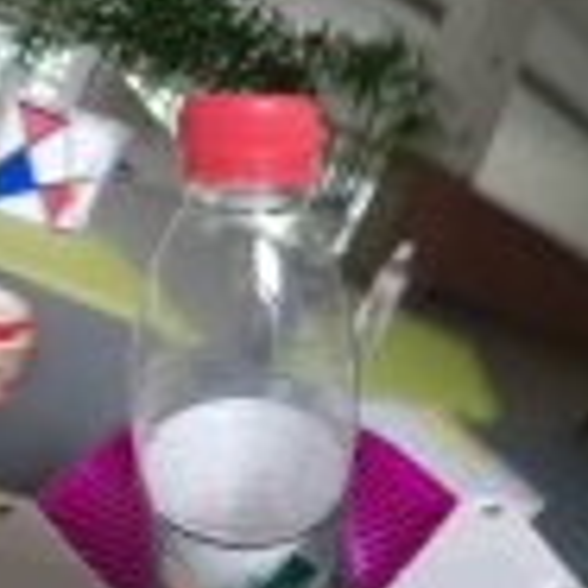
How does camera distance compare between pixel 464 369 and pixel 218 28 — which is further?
pixel 218 28

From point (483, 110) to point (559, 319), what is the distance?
270.9cm

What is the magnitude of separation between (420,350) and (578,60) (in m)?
5.11

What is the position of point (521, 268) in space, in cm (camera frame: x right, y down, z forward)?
(236.7, -19.4, 541.1)

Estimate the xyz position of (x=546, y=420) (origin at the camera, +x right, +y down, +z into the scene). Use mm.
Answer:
(1528, 807, 3039)

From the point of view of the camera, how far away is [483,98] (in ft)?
14.75

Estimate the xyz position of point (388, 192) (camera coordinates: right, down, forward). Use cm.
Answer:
(85.0, -87.6, 480.5)

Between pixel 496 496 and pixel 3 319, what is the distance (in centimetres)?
66.7

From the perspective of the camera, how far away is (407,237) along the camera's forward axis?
15.673 ft

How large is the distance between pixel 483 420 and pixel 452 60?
419.4 centimetres

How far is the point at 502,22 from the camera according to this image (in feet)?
14.02

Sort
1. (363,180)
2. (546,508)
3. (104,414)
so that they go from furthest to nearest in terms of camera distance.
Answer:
(363,180)
(546,508)
(104,414)

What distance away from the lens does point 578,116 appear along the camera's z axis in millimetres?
6632

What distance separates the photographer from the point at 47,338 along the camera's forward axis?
23.91 inches

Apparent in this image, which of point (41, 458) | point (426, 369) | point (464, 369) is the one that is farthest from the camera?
point (464, 369)

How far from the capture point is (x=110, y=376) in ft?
1.99

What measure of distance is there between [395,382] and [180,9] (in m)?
3.19

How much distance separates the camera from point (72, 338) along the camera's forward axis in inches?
25.30

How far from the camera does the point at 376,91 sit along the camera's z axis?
4027 mm

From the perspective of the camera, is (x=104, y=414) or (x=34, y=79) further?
(x=34, y=79)

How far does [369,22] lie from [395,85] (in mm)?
3165

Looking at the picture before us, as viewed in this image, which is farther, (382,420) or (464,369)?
(464,369)

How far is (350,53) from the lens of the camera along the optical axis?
3.93 m
